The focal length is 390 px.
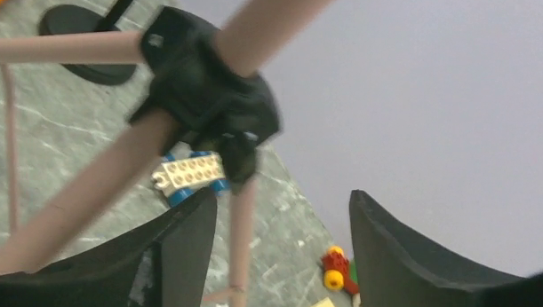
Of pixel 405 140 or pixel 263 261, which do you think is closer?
pixel 263 261

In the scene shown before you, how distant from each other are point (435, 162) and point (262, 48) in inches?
19.26

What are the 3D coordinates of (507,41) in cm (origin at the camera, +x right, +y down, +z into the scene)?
(31.5, -15.0, 48.9)

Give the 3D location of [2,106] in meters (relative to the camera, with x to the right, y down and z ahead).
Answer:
(-0.244, -0.043, 0.363)

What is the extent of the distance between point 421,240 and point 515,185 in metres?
0.511

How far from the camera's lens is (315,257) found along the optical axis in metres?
0.577

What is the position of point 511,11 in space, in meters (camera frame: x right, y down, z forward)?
(0.317, -0.188, 0.484)

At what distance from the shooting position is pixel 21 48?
0.194 meters

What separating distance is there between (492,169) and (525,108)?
0.091 meters

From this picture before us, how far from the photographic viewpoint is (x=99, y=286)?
0.211ft

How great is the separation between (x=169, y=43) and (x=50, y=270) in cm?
9.5

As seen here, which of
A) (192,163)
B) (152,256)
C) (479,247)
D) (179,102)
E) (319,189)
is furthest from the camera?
(319,189)

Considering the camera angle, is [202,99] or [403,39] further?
[403,39]

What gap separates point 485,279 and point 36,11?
1.753ft

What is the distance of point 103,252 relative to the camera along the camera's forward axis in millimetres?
87

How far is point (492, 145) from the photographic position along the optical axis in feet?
1.683

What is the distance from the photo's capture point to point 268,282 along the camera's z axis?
1.566ft

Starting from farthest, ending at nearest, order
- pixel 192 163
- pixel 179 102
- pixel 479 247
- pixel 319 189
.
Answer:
pixel 319 189 > pixel 479 247 > pixel 192 163 > pixel 179 102

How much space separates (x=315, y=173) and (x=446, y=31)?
0.294m

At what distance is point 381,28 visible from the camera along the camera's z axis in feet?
1.857

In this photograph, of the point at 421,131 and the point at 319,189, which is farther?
the point at 319,189

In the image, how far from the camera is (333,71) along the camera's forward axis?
61.0 centimetres

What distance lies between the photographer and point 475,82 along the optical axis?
51.3cm
